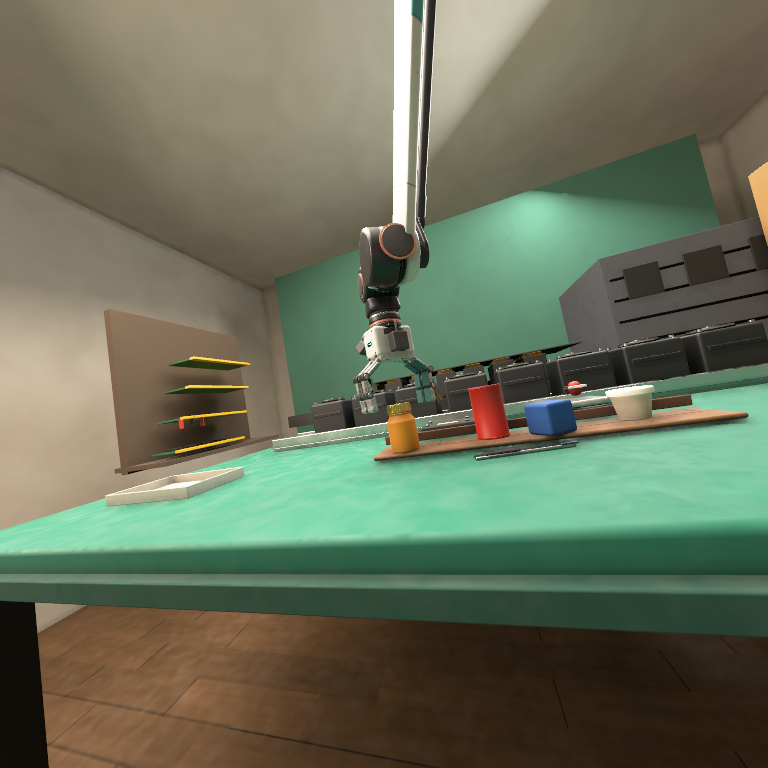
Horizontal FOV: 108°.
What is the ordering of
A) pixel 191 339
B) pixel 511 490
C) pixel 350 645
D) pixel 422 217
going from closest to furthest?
1. pixel 511 490
2. pixel 422 217
3. pixel 350 645
4. pixel 191 339

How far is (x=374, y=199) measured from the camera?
2.400 meters

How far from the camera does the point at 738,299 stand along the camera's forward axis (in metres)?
1.045

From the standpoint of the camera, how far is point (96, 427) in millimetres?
1812

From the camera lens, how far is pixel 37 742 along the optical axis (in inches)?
18.10

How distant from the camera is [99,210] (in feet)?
6.660

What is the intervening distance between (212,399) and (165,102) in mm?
1577

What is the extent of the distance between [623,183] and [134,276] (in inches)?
143.45

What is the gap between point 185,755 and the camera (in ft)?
2.508

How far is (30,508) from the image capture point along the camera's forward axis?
1488 mm

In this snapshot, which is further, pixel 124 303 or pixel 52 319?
pixel 124 303

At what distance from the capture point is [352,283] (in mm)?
2409

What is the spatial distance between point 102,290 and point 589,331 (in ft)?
10.222

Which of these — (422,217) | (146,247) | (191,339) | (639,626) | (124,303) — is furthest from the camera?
(146,247)

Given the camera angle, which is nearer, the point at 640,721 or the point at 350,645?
the point at 640,721

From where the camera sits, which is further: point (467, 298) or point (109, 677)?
point (467, 298)

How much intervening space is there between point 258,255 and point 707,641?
3729mm

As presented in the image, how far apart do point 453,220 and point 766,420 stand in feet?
7.385

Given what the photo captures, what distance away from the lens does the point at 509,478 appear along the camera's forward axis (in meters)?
0.314

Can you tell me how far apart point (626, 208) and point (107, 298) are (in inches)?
144.32

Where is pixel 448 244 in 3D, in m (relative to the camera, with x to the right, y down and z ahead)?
(0.507, -1.097, 2.185)

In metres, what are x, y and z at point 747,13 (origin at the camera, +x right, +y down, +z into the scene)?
(1.979, -2.017, 1.513)

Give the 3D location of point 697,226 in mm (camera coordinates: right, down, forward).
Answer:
(1979, -994, 1754)
